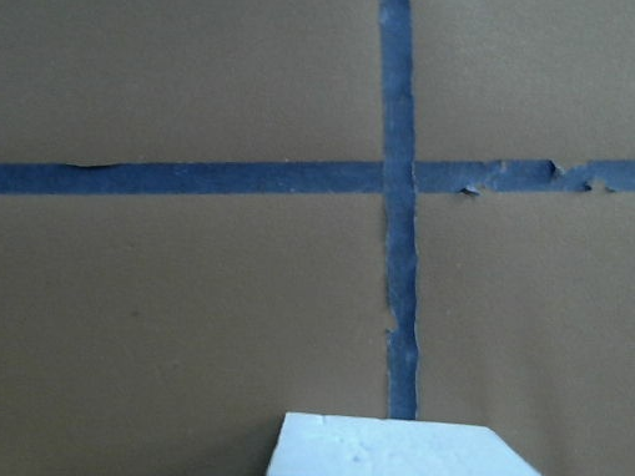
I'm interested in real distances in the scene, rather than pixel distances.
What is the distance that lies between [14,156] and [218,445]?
0.107 metres

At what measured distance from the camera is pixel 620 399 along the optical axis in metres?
0.171

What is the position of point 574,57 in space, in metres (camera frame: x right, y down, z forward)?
(0.078, -0.055, 0.179)

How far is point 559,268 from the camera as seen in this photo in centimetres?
17.4

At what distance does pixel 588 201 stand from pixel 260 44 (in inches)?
4.35

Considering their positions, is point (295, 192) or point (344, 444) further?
point (295, 192)

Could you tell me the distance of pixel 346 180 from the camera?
0.176m

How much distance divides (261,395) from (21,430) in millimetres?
72

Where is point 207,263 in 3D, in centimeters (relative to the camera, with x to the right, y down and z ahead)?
(-3.3, 0.8, 17.3)

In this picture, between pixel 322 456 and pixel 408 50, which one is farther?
pixel 408 50

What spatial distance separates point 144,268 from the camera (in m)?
0.173

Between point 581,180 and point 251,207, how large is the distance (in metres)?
0.100

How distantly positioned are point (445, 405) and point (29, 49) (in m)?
0.167

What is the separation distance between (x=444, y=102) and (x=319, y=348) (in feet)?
0.274

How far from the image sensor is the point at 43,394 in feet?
0.557

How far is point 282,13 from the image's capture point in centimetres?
17.9

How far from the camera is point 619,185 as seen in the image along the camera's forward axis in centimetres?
17.6

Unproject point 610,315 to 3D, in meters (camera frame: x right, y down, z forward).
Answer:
(0.088, 0.023, 0.173)

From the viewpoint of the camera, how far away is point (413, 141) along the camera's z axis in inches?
6.95

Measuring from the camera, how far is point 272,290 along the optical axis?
0.567ft

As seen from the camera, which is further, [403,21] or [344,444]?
[403,21]
